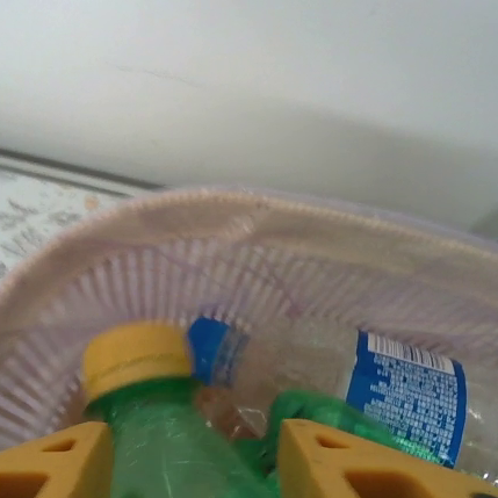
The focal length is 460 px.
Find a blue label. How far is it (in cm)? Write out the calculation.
Position in the image: (409, 388)
Edges: (351, 381), (465, 418)
Size in pixels = sqrt((465 - 351)^2 + (418 - 381)^2) = 120 px
True size: about 4.2 cm
Distance = focal length * true size / size in pixels = 460 * 4.2 / 120 = 16.1 cm
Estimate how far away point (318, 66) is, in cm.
37.8
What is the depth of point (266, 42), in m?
0.37
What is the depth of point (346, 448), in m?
0.08
